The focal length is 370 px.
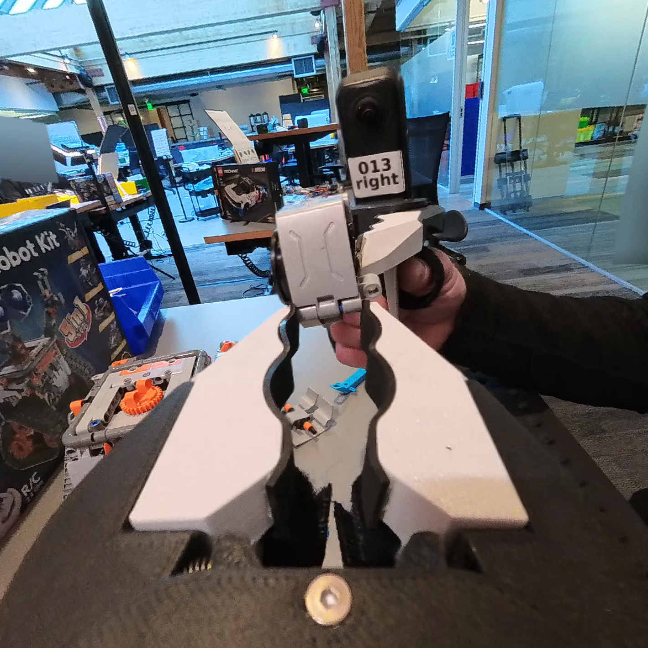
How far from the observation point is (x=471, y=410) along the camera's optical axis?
0.08 meters

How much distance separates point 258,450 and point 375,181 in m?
0.25

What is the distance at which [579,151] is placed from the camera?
3033mm

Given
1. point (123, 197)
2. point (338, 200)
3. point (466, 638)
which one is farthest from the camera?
point (123, 197)

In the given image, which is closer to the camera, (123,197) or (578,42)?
(578,42)

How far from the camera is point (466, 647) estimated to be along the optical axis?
1.66 inches

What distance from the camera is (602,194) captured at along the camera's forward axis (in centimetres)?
303.5

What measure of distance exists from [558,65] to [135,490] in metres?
3.60

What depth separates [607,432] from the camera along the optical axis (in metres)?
1.25

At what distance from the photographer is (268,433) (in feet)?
0.26

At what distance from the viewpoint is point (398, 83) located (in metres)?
0.24

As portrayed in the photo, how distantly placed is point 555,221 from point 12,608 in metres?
4.00

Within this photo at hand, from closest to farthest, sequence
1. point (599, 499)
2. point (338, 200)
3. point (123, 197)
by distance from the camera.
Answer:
point (338, 200) < point (599, 499) < point (123, 197)

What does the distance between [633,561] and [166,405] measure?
0.945 ft

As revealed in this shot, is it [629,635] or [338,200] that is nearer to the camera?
[629,635]

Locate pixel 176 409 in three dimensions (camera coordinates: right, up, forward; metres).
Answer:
(-0.034, -0.020, 0.085)

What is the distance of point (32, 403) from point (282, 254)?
36.0 centimetres

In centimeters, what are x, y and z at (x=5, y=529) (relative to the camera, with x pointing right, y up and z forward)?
(-27.5, -17.8, 31.4)

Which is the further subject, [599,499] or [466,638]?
[599,499]

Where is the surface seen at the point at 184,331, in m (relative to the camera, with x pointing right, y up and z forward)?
(-0.237, -0.015, 0.634)

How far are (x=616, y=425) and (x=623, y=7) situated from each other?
7.539 feet

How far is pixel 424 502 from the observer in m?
0.06

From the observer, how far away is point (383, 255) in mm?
162
